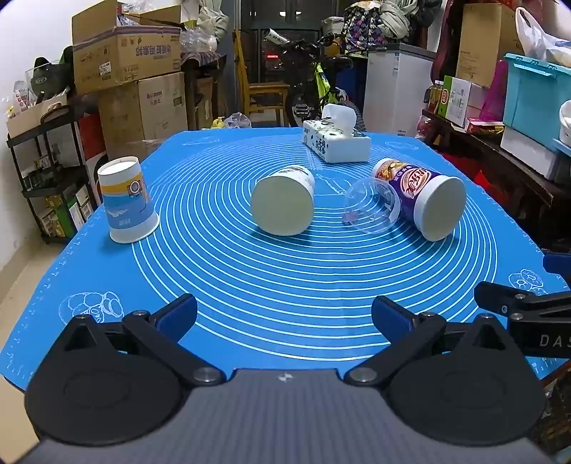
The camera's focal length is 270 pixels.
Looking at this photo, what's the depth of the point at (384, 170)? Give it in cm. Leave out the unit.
33.1
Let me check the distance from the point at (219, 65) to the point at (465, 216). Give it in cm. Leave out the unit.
182.7
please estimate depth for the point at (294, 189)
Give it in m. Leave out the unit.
0.260
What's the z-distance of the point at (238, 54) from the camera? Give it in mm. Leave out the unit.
1683
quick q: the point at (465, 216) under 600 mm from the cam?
yes
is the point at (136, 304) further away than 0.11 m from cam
yes
